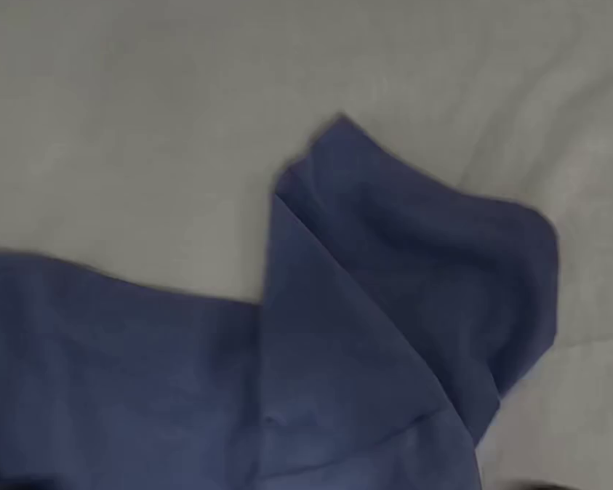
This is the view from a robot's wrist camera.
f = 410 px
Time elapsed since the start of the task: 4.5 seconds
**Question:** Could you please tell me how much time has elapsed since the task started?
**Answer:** 4.5 seconds

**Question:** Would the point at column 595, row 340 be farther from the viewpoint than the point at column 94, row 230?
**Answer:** no

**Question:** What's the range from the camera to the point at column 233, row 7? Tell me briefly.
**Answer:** Looks like 0.310 m.

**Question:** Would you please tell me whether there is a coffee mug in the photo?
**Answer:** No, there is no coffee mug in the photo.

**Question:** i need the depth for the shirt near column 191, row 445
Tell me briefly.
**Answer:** 0.178 m from the camera.

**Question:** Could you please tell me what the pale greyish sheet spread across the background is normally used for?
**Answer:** Covering a surface, such as a bed

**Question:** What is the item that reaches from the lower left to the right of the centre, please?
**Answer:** It is a folded piece of dark blue fabric, possibly a garment.

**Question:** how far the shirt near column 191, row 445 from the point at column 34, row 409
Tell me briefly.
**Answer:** Somewhere around 0.098 m.

